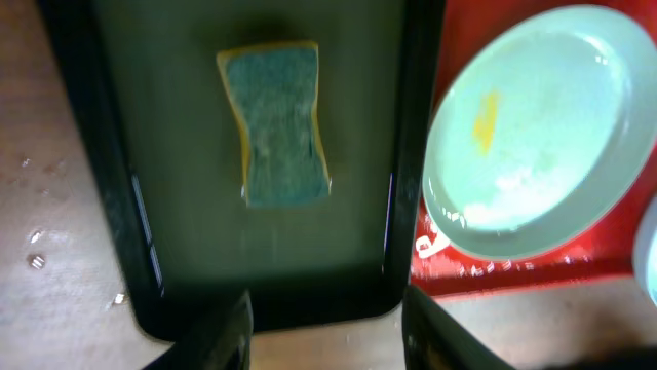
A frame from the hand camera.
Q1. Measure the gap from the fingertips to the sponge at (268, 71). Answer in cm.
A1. 13.2 cm.

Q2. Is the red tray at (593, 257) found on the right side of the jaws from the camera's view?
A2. Yes.

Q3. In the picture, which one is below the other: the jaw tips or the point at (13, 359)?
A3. The point at (13, 359).

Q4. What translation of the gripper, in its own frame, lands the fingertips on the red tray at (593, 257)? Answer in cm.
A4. 26.1 cm to the right; 13.4 cm down; 19.1 cm forward.

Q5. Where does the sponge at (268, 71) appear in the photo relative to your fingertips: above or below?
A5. Above.

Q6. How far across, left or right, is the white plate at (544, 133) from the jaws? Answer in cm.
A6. 16.7 cm to the right.

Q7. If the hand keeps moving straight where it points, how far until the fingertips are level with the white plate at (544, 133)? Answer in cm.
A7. 17.7 cm.

